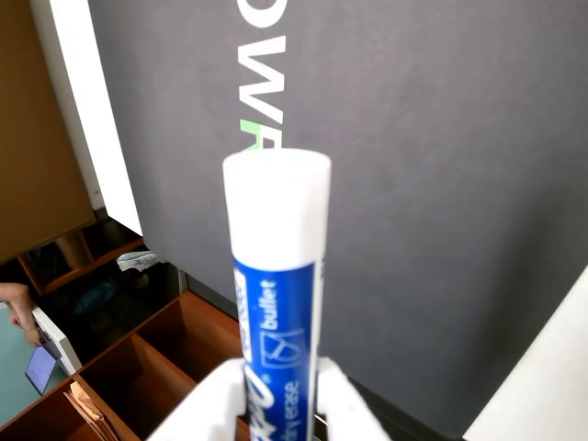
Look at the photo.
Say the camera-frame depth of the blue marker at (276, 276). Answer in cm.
8.3 centimetres or so.

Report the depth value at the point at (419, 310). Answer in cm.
About 24.3 centimetres from the camera.

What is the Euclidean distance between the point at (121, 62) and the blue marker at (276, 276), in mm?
Roughly 407 millimetres.

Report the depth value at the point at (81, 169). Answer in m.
Approximately 0.773 metres.

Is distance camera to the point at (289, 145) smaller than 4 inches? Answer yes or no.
No.

